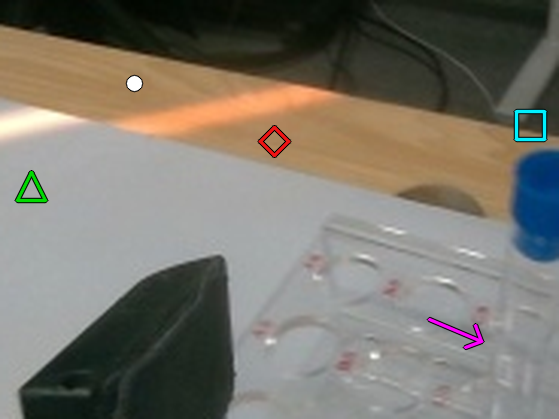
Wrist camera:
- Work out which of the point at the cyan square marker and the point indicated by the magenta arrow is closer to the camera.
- the point indicated by the magenta arrow
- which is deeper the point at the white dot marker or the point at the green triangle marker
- the point at the white dot marker
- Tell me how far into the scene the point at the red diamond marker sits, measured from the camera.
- 0.386 meters
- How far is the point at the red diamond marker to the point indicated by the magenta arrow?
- 0.251 meters
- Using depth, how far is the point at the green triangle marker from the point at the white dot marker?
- 0.131 meters
